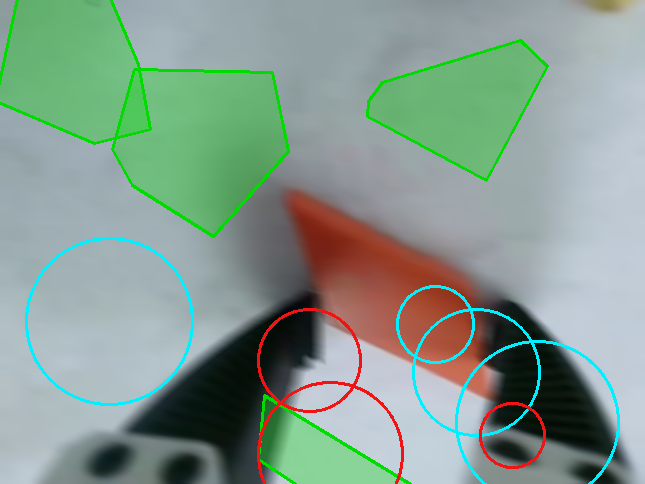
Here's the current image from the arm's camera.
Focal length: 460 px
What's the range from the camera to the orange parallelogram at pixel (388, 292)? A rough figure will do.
13 centimetres
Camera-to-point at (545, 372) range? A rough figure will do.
10 centimetres
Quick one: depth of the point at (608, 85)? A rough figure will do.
10 centimetres
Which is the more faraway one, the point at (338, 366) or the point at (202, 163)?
the point at (338, 366)
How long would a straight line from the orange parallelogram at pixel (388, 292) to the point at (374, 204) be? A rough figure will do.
3 centimetres
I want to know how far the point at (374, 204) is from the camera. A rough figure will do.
12 centimetres
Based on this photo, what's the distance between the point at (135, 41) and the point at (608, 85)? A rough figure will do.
10 centimetres
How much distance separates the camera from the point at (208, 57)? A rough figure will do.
10 centimetres
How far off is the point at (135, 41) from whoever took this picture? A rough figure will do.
10 centimetres
